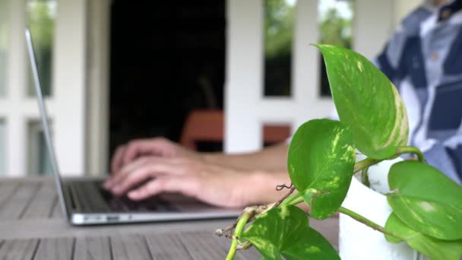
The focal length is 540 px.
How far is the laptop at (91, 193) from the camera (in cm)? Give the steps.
Endpoints: (24, 31), (236, 216)
True size ≈ 35.1 cm
Size in the image = √((236 − 24)² + (216 − 31)²) = 281 px
Depth = focal length × true size ÷ size in the image = 540 × 35.1 ÷ 281 = 67.5 cm
